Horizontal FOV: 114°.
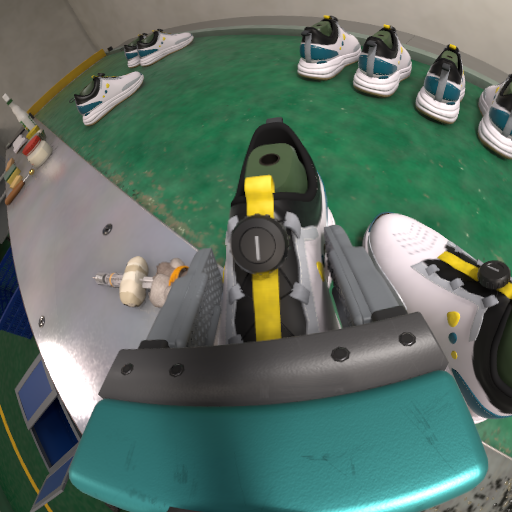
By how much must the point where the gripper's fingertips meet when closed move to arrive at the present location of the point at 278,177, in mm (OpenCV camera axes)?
(2, -38, -34)

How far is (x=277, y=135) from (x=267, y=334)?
0.393 feet

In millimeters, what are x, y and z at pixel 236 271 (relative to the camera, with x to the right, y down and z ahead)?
(-9, 7, 115)

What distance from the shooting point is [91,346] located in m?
0.259

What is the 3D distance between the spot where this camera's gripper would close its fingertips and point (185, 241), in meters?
0.166

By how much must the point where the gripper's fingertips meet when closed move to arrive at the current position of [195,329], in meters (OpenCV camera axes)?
(-0.036, 0.032, -0.046)

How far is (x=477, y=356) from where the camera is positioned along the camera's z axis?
4.61 inches

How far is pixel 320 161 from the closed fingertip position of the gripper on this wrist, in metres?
0.211

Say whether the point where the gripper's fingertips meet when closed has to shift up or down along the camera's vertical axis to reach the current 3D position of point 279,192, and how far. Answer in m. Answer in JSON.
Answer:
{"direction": "up", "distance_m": 0.028}

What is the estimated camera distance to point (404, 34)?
1.548ft

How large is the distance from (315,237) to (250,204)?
0.040 metres

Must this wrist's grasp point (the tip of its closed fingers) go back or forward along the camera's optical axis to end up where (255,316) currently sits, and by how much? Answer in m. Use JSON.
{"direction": "back", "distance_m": 0.044}

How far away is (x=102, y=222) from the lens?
0.345 m

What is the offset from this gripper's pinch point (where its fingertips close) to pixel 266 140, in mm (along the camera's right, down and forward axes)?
(-2, -76, 2)

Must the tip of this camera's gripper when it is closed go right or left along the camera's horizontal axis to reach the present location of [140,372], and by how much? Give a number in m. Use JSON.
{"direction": "left", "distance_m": 0.043}

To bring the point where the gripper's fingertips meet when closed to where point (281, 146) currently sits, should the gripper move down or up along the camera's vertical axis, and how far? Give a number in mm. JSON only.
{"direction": "up", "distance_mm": 65}

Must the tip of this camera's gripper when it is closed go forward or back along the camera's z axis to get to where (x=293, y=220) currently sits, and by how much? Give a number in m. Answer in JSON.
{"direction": "back", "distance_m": 0.051}

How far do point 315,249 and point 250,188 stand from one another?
0.154ft

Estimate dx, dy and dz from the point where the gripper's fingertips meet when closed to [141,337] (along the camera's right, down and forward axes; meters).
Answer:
(-0.134, 0.088, 0.098)

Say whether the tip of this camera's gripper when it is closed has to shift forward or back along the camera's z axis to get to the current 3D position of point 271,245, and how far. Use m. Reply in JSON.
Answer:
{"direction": "back", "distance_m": 0.059}
